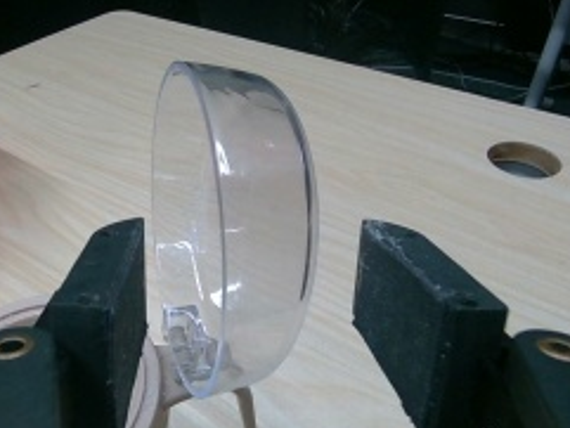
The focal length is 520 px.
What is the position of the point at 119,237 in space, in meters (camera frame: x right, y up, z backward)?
(-0.029, -0.004, -0.088)

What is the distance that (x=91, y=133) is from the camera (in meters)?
0.43

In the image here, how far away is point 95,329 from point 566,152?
1.415ft

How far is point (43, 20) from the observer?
1.27m

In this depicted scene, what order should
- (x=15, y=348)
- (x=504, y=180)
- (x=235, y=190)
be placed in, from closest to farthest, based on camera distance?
(x=15, y=348) → (x=235, y=190) → (x=504, y=180)

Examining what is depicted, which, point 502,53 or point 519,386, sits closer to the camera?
point 519,386

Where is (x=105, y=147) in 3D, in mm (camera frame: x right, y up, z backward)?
(-151, 56, -416)

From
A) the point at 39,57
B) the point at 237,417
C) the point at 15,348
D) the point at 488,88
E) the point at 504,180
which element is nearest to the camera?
the point at 15,348

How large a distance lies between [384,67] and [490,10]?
0.44m

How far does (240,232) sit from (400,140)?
36.2 centimetres

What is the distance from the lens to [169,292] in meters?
0.15

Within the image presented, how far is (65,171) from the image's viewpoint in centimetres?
38.9

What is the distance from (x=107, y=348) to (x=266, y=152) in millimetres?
47

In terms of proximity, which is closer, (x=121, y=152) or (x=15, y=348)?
(x=15, y=348)

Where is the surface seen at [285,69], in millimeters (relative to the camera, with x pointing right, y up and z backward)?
(-2, 148, -536)

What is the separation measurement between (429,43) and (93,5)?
1.01m

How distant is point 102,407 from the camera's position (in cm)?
6.9

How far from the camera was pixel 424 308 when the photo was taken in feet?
0.26

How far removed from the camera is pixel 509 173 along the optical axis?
0.41 m

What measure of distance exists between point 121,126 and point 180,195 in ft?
1.04

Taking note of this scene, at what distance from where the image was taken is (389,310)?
0.09 metres

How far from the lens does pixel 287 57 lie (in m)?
0.56

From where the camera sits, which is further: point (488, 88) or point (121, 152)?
point (488, 88)
